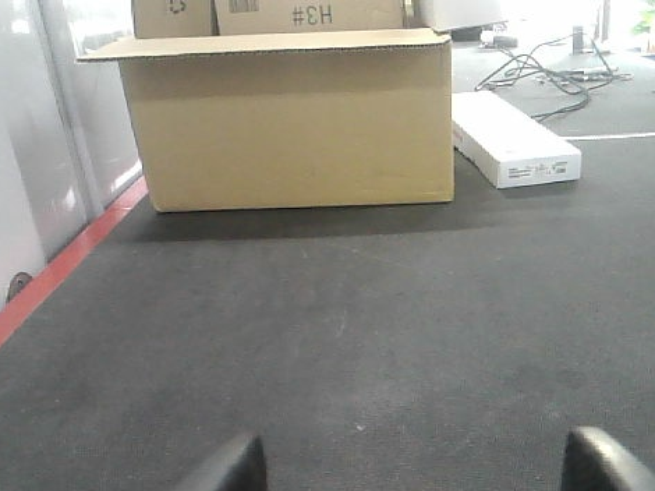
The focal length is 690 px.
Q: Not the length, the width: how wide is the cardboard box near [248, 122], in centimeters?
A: Approx. 24.5 centimeters
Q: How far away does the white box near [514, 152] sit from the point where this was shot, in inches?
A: Approx. 43.6 inches
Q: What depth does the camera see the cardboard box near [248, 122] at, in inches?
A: Approx. 38.3 inches
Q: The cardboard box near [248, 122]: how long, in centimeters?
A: Approx. 44.5 centimeters
